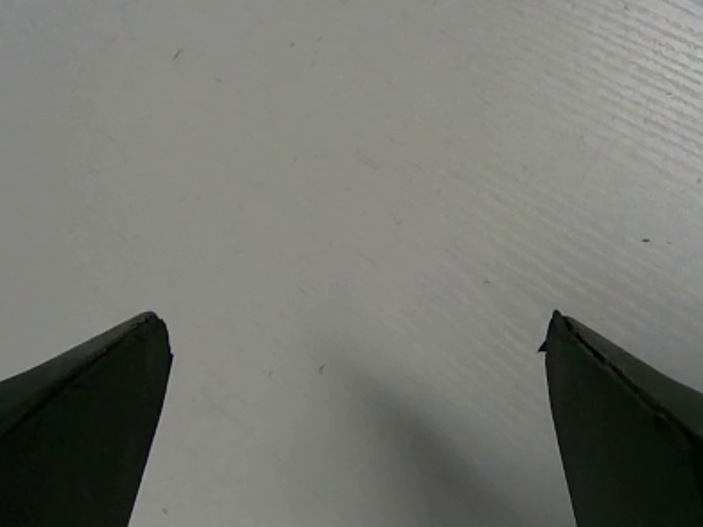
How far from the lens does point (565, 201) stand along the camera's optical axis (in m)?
0.215

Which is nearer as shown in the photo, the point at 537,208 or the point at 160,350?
the point at 160,350

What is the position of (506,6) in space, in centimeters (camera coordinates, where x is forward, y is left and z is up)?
(22.4, -5.0, 8.4)

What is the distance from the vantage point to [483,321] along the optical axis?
22.9 centimetres

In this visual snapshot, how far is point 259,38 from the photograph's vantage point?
10.78 inches

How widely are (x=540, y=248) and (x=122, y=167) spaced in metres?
0.188

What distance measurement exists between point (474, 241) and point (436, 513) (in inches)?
3.67

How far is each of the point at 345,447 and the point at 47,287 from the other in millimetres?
172

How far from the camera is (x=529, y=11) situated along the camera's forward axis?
0.220 meters

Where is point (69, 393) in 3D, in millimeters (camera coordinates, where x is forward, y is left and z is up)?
(105, 41, -19)

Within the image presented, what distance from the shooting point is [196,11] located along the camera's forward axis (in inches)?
11.40

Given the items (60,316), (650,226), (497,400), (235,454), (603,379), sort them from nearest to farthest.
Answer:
(603,379) < (650,226) < (497,400) < (235,454) < (60,316)

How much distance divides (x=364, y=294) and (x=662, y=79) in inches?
4.70

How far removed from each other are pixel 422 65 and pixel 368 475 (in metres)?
0.145

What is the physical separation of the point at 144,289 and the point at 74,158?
2.92 inches

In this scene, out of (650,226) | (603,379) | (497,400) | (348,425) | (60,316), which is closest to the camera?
(603,379)

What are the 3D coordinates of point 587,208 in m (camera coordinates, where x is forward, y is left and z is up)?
(0.212, -0.072, 0.017)

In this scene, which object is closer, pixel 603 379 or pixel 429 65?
pixel 603 379

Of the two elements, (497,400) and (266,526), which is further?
(266,526)

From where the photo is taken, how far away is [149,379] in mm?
139

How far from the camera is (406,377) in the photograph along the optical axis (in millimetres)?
243

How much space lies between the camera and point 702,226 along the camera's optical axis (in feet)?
0.642

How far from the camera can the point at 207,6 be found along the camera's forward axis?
287mm
